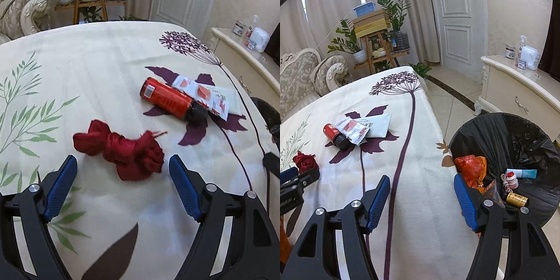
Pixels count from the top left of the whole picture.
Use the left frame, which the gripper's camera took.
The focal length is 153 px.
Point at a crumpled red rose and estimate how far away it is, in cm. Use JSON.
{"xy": [123, 150], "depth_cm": 9.9}
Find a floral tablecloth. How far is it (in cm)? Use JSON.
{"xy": [86, 63], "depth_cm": 19.5}
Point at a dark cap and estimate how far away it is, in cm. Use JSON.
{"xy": [197, 113], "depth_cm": 13.5}
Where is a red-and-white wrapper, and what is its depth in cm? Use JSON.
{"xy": [202, 95], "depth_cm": 14.5}
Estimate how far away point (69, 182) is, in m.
0.096
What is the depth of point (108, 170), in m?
0.118
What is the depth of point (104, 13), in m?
0.984
